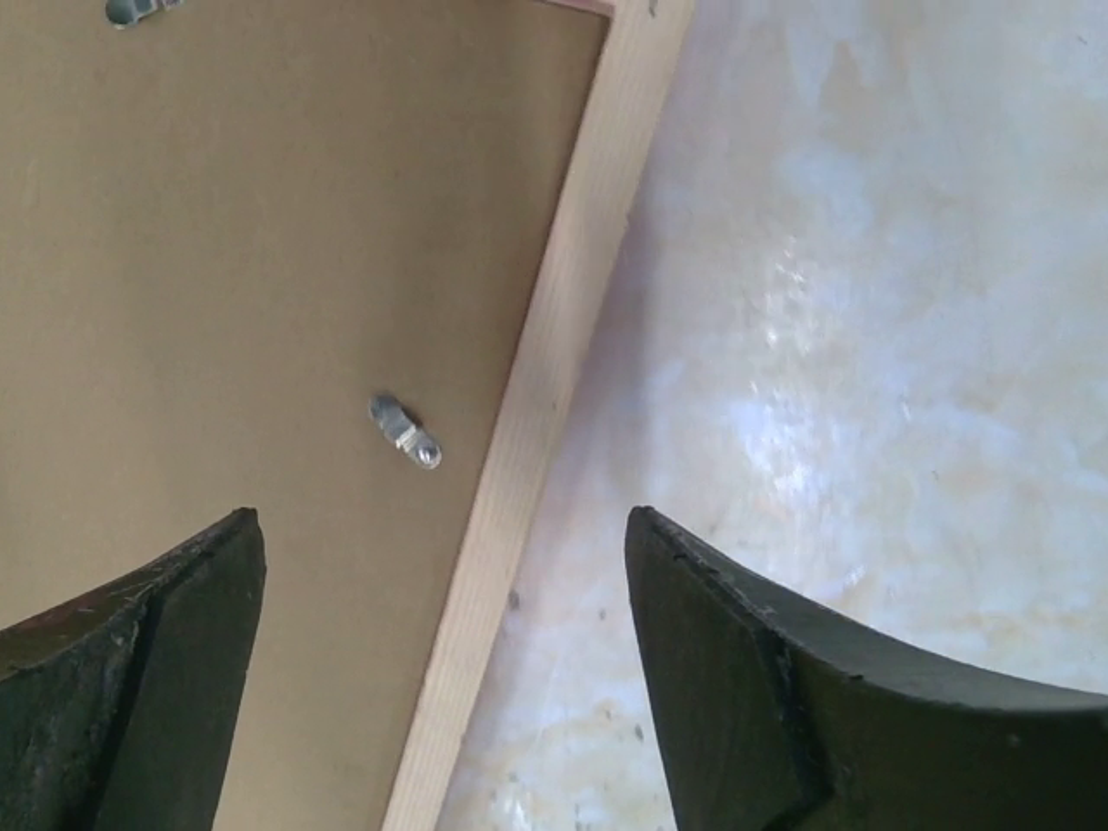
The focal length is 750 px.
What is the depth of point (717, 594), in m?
0.10
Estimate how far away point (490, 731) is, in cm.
23.1
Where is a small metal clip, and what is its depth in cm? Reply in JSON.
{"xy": [395, 423], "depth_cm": 20.4}
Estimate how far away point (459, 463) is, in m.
0.20
